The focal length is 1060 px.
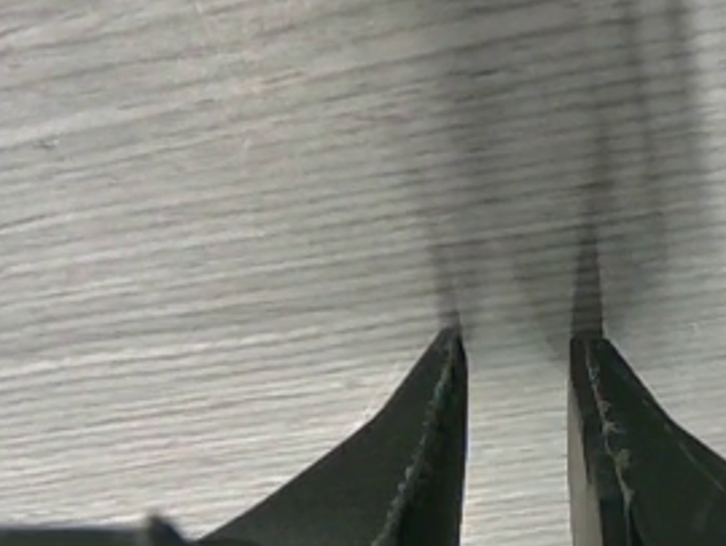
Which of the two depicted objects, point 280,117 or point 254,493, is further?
point 254,493

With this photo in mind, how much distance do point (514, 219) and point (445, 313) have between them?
0.019 m

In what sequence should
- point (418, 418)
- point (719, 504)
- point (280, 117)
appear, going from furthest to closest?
point (280, 117) → point (418, 418) → point (719, 504)

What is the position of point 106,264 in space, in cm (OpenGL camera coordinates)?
(-3.3, 0.1, -14.8)

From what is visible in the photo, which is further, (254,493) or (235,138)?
(254,493)

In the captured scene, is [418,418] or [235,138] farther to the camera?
[235,138]

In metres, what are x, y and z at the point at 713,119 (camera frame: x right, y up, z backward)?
(0.043, 0.019, -0.125)

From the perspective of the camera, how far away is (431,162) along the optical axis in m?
0.134

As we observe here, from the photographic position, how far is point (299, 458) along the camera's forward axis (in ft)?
0.553

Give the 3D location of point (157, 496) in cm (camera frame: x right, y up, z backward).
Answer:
(-3.2, -3.5, -17.6)

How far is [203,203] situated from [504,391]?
0.168 feet

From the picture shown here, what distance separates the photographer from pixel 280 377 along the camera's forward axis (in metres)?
0.159

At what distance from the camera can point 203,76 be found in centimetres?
13.0

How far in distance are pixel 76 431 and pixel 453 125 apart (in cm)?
7.8

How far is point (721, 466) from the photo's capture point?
0.094 metres

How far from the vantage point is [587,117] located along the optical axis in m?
0.127

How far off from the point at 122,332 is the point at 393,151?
49 millimetres

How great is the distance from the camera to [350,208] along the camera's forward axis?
139 mm

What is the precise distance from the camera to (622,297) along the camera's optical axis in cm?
14.4

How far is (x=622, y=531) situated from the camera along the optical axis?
0.082 m

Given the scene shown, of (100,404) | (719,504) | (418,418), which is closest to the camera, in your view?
(719,504)

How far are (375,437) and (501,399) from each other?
0.055 meters

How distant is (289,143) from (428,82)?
0.064 ft
